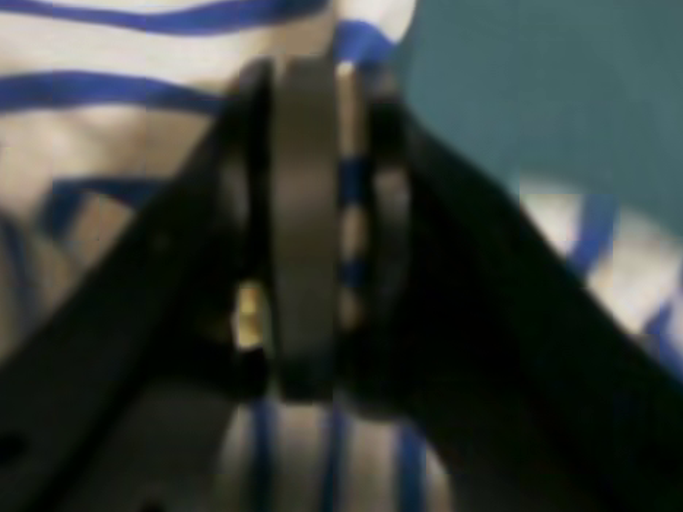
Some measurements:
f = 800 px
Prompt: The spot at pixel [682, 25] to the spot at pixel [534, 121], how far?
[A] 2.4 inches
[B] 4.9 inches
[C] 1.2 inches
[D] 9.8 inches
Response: C

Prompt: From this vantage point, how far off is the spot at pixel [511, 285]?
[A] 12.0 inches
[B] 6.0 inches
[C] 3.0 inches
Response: C

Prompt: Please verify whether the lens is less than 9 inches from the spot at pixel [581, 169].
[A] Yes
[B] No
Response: A

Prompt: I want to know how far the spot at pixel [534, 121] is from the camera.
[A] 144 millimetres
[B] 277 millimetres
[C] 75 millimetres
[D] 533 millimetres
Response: A

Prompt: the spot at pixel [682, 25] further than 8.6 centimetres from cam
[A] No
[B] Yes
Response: B

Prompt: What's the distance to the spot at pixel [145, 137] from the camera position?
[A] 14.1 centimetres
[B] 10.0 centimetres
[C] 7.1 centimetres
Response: A

